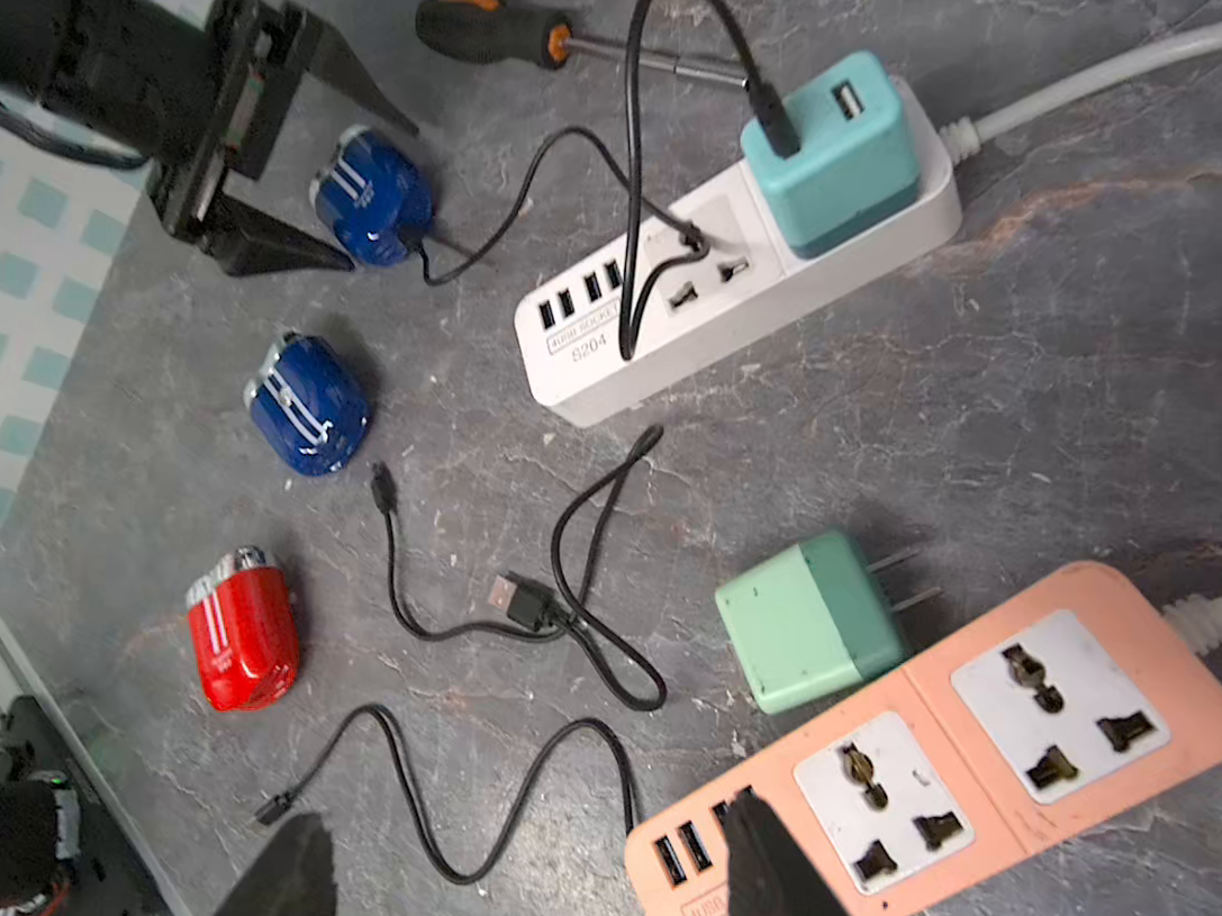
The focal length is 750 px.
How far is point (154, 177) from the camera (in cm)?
36.6
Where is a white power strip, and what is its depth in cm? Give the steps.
Pixel: (751, 289)
Opposite edges: (694, 189), (772, 331)
Apparent span = sqrt((772 - 694)**2 + (331 - 189)**2) = 162 px
Actual span ~ 5.7 cm
Depth = focal length * actual span / apparent span = 750 * 5.7 / 162 = 26.4 cm
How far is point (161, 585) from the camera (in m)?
0.464
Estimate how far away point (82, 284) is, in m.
0.664
